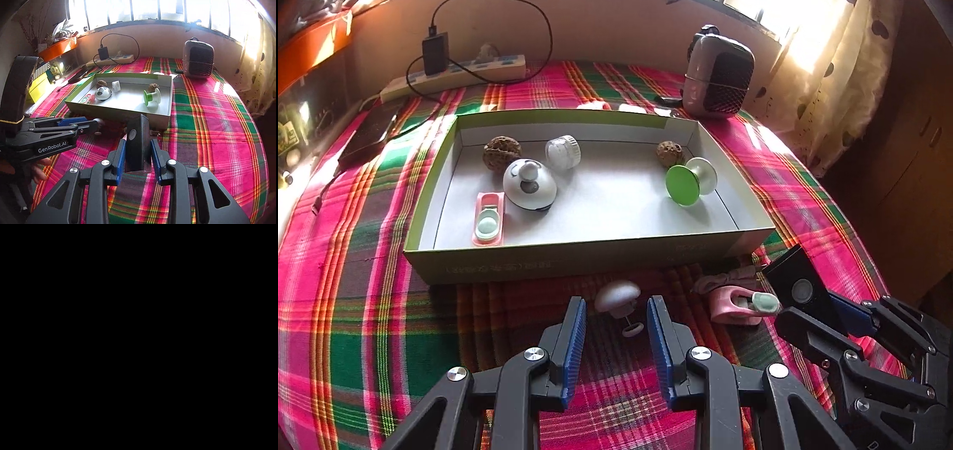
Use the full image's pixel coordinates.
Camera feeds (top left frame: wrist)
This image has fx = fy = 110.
Can you estimate how wide the black block at (x=138, y=143) actually is? 0.026 m.
Give the depth of the black block at (x=138, y=143) relative to the camera. 0.103 m.
